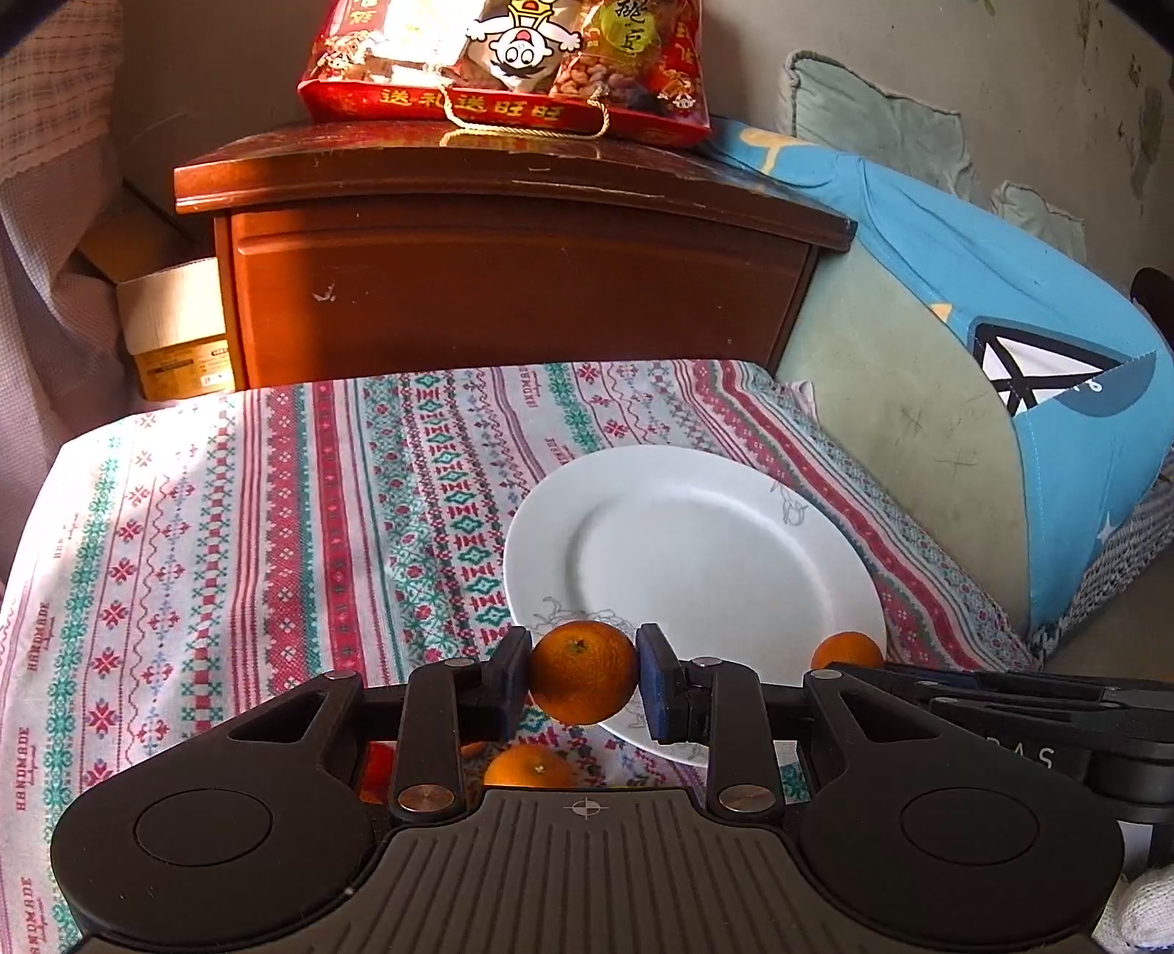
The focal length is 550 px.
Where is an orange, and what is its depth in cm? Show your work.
Position in the image: (585, 667)
Edges: (583, 621), (583, 723)
Size in pixels = 723 − 621 = 102 px
Real size ≈ 2.6 cm
Depth = focal length × real size / size in pixels = 550 × 2.6 / 102 = 14.0 cm
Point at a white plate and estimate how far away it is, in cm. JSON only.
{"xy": [698, 544], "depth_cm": 29.2}
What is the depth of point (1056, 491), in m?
0.243
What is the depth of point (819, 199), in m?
0.398
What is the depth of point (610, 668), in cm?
12.8
